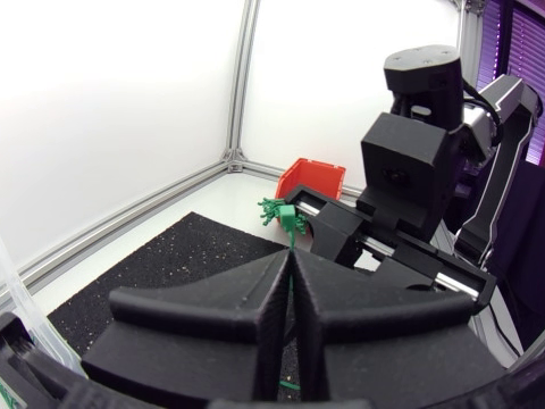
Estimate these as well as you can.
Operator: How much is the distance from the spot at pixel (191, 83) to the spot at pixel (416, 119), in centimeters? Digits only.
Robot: 66.8
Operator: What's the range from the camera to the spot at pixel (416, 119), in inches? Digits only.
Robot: 4.8
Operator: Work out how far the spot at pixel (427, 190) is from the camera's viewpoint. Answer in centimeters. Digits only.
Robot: 11.5
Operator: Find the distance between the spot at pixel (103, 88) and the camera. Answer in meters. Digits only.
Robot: 0.397
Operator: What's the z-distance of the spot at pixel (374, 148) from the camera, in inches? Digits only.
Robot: 4.8
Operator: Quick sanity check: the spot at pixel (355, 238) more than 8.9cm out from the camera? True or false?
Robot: True
